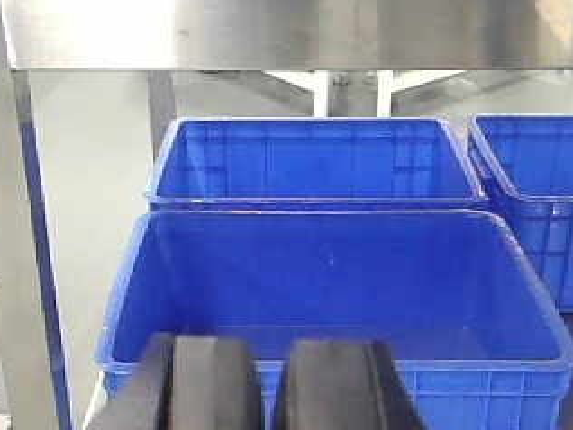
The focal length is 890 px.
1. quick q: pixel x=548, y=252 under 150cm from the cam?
yes
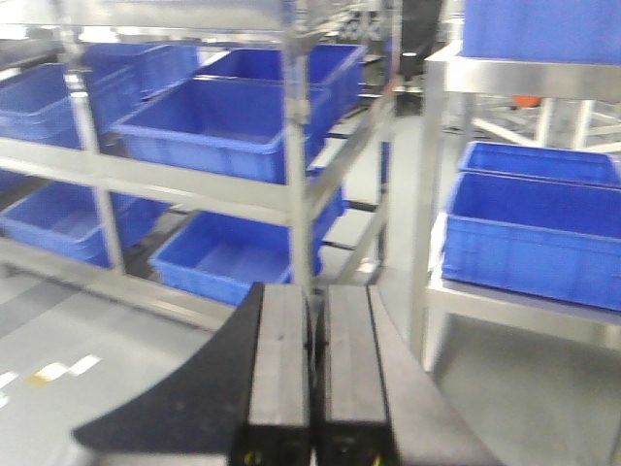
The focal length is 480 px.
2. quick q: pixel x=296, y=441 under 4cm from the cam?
no
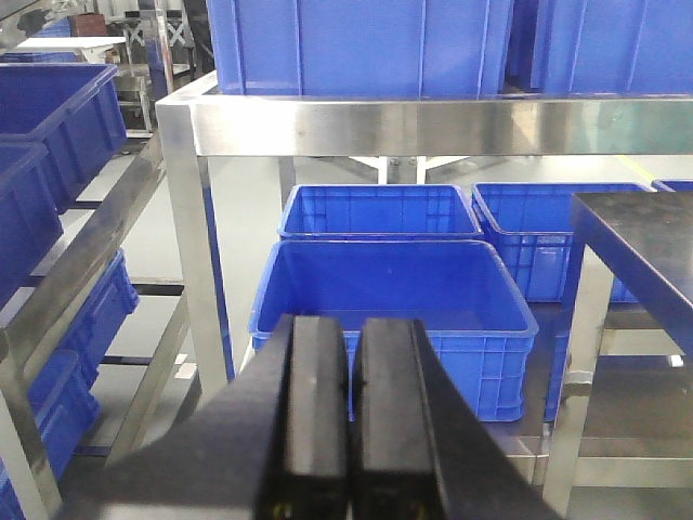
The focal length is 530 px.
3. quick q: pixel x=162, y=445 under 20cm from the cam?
yes
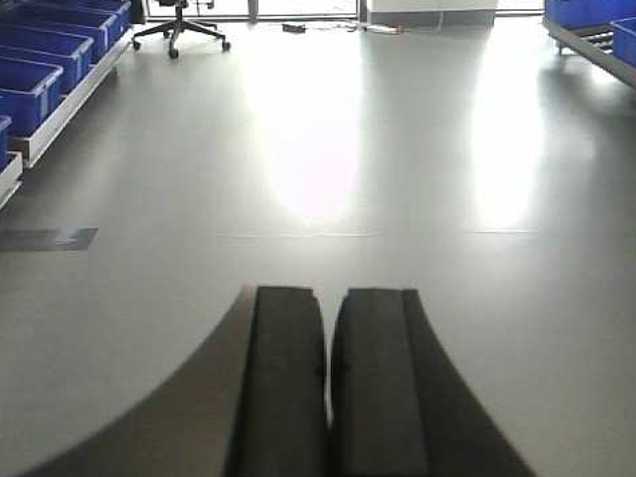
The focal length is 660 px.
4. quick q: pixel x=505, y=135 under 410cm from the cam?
yes
